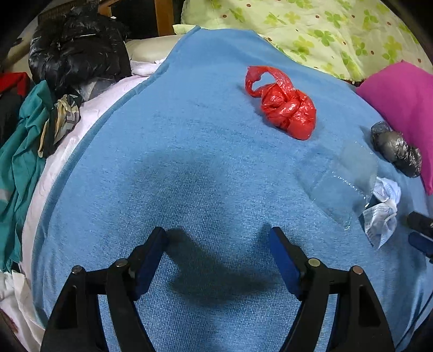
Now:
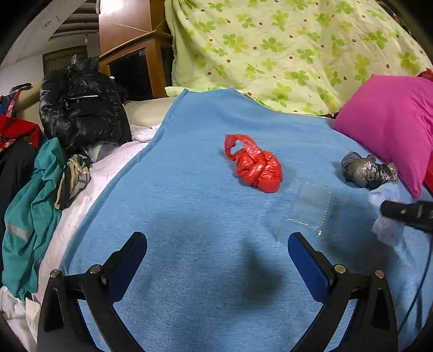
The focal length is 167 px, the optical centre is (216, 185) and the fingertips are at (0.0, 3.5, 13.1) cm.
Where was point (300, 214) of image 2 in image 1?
[345, 172]
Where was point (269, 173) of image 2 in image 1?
[302, 115]
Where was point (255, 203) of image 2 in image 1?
[283, 149]
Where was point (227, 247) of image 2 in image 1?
[251, 201]
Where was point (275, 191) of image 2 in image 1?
[306, 139]
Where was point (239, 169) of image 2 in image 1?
[265, 105]
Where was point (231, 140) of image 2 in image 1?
[256, 73]
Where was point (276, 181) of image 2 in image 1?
[309, 127]
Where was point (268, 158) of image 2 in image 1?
[303, 99]
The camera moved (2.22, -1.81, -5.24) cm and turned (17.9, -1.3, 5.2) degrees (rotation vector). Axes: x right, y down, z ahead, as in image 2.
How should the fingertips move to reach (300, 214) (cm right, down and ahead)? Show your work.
Match in image 1: (345, 172)
Lens distortion: too large to triangulate
Estimated depth ≈ 15.9 cm
Right of the camera ≈ 8.9 cm
Down from the camera ≈ 3.0 cm
Offset = (right, down, depth) - fingertips = (8.9, 3.0, 15.9) - (0.0, 3.5, 13.1) = (8.9, -0.5, 2.8) cm
Would the fingertips close on that exact spot? no
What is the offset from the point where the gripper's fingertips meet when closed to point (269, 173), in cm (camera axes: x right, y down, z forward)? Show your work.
Match in image 1: (302, 115)
Lens distortion: too large to triangulate
Estimated depth ≈ 23.0 cm
Right of the camera ≈ 7.6 cm
Down from the camera ≈ -1.8 cm
Offset = (right, down, depth) - fingertips = (7.6, -1.8, 23.0) - (0.0, 3.5, 13.1) = (7.6, -5.3, 9.9) cm
Would the fingertips close on that exact spot? no
